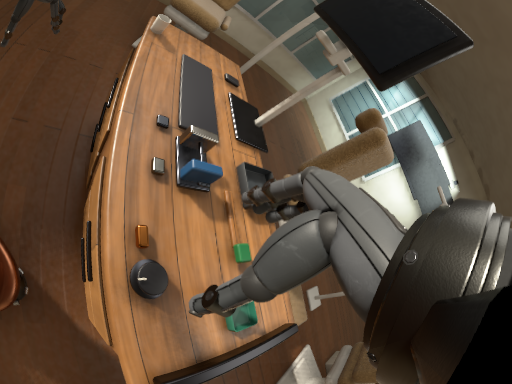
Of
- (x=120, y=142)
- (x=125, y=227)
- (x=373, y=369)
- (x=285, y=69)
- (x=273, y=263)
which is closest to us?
(x=273, y=263)

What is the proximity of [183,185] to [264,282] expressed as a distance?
0.565 metres

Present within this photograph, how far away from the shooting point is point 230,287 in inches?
3.82

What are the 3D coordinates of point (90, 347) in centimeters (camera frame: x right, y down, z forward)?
(-91.3, 85.8, 73.5)

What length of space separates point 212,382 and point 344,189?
179.4 centimetres

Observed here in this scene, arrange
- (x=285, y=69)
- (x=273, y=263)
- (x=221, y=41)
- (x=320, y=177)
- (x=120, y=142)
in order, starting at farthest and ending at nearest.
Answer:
(x=285, y=69)
(x=221, y=41)
(x=120, y=142)
(x=320, y=177)
(x=273, y=263)

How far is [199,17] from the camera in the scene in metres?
1.569

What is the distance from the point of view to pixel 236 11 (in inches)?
115.76

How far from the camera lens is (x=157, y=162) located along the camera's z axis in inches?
21.83

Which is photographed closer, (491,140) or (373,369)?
(373,369)

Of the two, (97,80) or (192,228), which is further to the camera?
(97,80)

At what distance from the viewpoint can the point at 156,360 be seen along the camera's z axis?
0.357 meters

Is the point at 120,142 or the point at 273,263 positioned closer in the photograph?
the point at 273,263

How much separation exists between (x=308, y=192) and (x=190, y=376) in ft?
1.696

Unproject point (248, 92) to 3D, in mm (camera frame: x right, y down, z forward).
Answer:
(-121, -1604, 3270)

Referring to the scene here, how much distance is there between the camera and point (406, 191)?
364.5cm

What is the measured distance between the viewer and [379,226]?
0.207ft

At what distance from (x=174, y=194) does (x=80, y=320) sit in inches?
40.34

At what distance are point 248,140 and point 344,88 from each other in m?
5.109

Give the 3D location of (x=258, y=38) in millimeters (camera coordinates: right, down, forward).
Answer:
(50, -3043, 3589)

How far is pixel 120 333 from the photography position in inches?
13.10

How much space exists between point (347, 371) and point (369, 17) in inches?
89.31

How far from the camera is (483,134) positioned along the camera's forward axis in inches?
75.76
